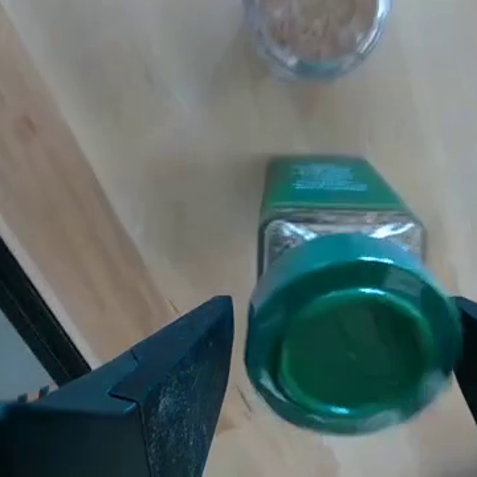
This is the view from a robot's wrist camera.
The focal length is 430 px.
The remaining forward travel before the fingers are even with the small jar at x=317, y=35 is 2.5 centimeters.
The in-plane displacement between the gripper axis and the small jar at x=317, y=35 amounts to 0.6 centimeters left and 6.6 centimeters up.
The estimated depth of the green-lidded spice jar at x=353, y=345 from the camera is 8.6 centimeters.
